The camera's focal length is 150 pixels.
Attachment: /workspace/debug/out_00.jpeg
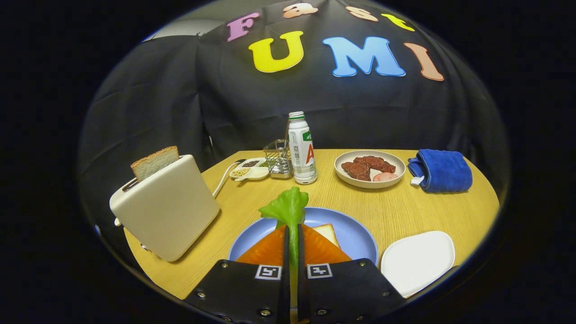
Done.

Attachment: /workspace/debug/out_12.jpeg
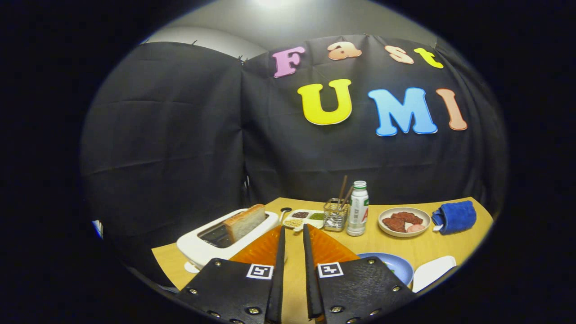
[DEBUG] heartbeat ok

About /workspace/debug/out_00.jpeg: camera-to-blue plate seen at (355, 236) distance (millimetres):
180
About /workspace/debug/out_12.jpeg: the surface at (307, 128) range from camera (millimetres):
811
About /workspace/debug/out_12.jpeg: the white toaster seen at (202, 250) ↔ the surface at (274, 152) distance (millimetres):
809
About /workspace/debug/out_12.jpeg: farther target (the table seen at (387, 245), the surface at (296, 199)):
surface at (296, 199)
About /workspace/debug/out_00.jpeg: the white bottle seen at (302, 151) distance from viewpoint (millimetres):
348
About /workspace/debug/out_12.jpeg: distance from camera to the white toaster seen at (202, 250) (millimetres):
147
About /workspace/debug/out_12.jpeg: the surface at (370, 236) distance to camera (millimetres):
372
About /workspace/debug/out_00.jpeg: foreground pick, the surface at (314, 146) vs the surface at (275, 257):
surface at (275, 257)
